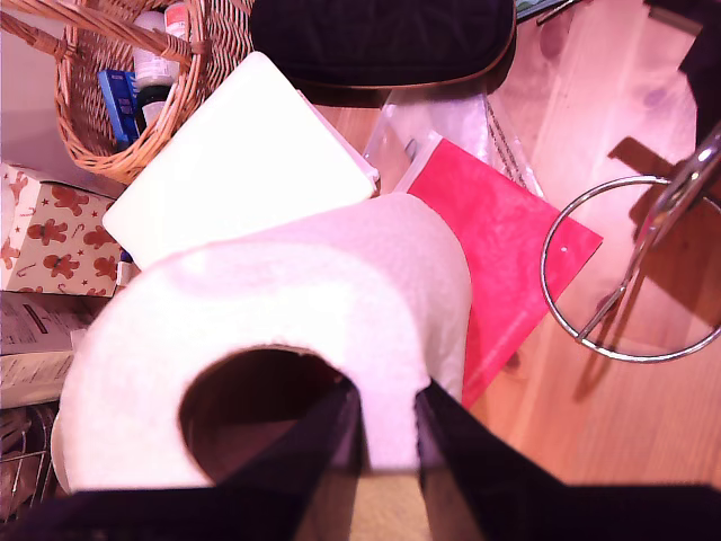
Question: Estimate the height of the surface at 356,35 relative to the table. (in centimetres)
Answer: about 5.6 cm

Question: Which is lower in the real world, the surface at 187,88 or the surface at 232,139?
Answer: the surface at 232,139

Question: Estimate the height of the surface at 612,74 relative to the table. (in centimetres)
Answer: about 0.0 cm

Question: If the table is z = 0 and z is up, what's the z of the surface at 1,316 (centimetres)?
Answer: about 10.6 cm

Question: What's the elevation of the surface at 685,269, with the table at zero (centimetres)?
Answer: about 0.0 cm

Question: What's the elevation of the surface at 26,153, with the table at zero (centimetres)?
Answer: about 7.6 cm

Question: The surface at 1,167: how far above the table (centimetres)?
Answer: about 12.2 cm

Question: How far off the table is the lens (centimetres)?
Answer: about 42.7 cm

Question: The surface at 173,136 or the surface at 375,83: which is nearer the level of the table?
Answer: the surface at 375,83

